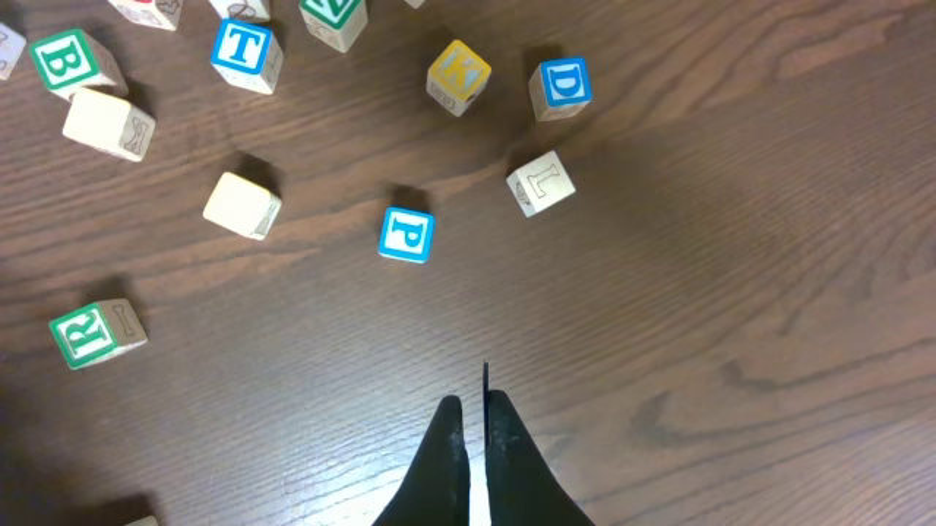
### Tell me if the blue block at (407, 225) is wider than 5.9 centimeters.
nope

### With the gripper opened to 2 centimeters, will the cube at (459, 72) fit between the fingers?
nope

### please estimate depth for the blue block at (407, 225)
29.3 centimeters

